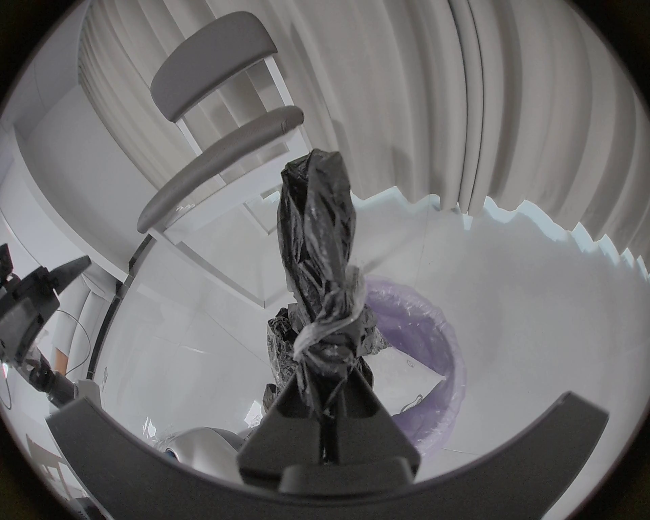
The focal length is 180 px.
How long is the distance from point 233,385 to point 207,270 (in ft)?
1.212

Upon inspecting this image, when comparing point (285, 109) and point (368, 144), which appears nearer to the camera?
point (285, 109)

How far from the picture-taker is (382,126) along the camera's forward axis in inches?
18.09

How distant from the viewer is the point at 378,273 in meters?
0.503

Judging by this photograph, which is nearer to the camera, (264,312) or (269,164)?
(269,164)

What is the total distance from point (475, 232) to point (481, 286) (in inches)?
7.79

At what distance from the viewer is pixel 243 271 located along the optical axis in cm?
72.3

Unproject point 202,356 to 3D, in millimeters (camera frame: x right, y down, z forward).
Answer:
(-467, 369, 535)

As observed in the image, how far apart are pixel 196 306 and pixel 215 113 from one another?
3.019 feet

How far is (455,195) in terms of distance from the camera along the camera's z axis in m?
0.463

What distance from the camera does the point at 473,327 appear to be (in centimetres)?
32.7

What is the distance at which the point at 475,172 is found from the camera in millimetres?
357

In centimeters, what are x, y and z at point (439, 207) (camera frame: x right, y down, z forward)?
(42.7, -19.5, 56.1)

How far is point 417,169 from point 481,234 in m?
0.293

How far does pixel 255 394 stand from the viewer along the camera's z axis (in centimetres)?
40.5

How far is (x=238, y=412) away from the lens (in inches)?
14.95

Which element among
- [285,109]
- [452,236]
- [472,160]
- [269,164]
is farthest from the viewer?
[452,236]

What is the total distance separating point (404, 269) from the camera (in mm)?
482

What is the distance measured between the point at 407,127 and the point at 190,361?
3.619 feet

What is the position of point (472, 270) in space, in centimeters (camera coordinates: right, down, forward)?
(41.4, 3.0, 40.0)

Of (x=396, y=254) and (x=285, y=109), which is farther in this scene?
(x=396, y=254)

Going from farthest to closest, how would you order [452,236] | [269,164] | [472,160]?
[452,236], [472,160], [269,164]

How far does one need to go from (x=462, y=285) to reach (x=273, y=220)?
2.732ft
